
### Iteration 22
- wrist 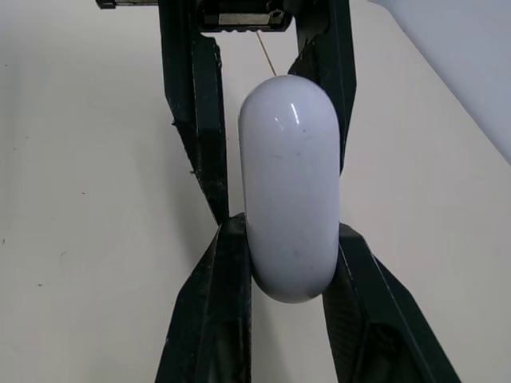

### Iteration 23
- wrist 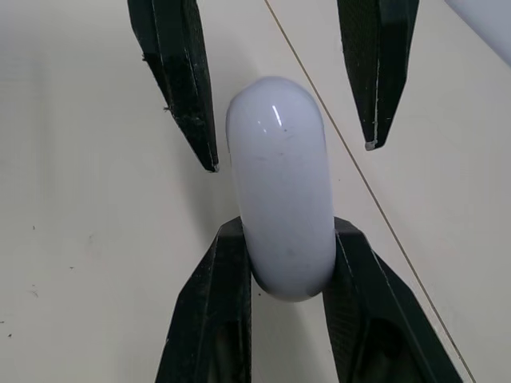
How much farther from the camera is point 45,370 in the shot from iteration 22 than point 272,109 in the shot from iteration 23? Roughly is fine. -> 7cm
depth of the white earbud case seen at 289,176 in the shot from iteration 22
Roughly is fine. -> ~6cm
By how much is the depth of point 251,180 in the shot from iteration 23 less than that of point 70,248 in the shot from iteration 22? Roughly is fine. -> 10cm
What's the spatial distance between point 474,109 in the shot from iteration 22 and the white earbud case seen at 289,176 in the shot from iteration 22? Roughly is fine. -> ~57cm
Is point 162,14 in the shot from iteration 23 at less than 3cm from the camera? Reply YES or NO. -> NO
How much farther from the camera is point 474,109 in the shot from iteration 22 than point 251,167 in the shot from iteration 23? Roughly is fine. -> 43cm
